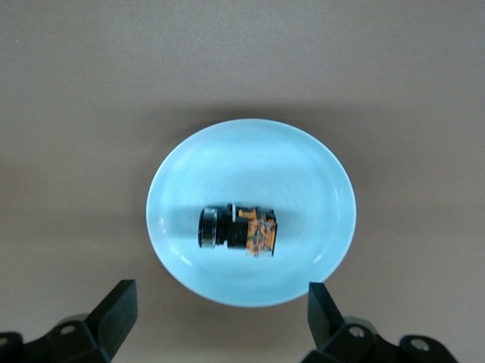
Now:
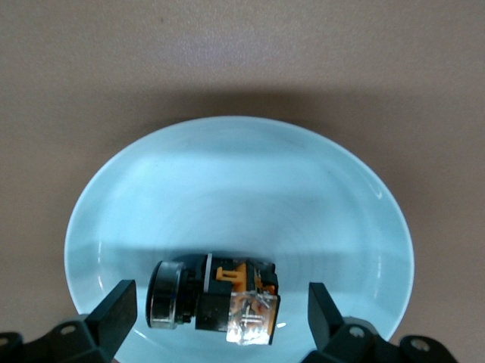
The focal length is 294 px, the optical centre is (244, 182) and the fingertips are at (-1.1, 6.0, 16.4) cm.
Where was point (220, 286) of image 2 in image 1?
[242, 219]
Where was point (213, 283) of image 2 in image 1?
[237, 218]
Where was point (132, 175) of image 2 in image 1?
[186, 156]
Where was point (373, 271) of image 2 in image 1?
[333, 214]
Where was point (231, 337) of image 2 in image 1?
[249, 253]
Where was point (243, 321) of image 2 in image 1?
[255, 241]
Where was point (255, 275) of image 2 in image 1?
[262, 214]
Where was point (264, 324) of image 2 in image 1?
[268, 241]
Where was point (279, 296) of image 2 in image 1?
[276, 224]
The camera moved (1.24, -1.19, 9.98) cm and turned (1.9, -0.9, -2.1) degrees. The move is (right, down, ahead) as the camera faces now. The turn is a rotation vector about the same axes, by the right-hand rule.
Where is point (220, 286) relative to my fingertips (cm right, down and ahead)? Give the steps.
Match in image 1: (242, 219)
Lens distortion: small
With the camera's turn undone = (242, 219) rotated by (-1.9, 0.9, 2.1) degrees = (245, 229)
Disparity in y = 229 - 286 = -57 px
Pixels from centre = 229 - 182 = 47 px
Depth = (focal length · move down - pixels from centre · move ahead) / disparity = (294 · (-1.19) - 47 · 9.98) / (-57) = (-349.86 - 469.06) / (-57) = -818.92 / (-57) = 14.4 cm
Right of the camera = (x - centre x) · depth / focal length = (220 - 244) · 14.4 / 294 = -1.2 cm
Down from the camera = (y - centre y) · depth / focal length = (286 - 182) · 14.4 / 294 = 5.1 cm
From the fingertips = (right, down, depth) - fingertips = (-1.2, 5.1, 14.4) - (-1.1, 6.0, 16.4) = (-0.1, -0.9, -2.0) cm
Between the fingers? maybe
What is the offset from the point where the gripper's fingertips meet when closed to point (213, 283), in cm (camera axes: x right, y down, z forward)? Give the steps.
Match in image 1: (237, 218)
Lens distortion: small
With the camera's turn undone = (237, 218) rotated by (-1.9, 0.9, 2.1) degrees = (240, 228)
Disparity in y = 228 - 283 = -55 px
Pixels from centre = 228 - 182 = 46 px
Depth = (focal length · move down - pixels from centre · move ahead) / disparity = (294 · (-1.19) - 46 · 9.98) / (-55) = (-349.86 - 459.08) / (-55) = -808.94 / (-55) = 14.7 cm
Right of the camera = (x - centre x) · depth / focal length = (213 - 244) · 14.7 / 294 = -1.6 cm
Down from the camera = (y - centre y) · depth / focal length = (283 - 182) · 14.7 / 294 = 5.0 cm
From the fingertips = (right, down, depth) - fingertips = (-1.6, 5.0, 14.7) - (-1.1, 6.0, 16.4) = (-0.5, -1.0, -1.7) cm
Between the fingers? maybe
